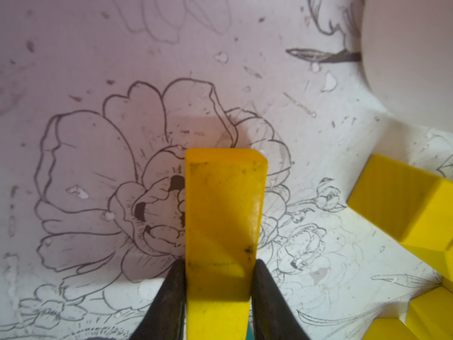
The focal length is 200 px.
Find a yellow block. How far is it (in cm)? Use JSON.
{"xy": [226, 173], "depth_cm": 7.0}
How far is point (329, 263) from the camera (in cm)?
12.1
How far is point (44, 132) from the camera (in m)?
0.068
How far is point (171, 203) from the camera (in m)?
0.086
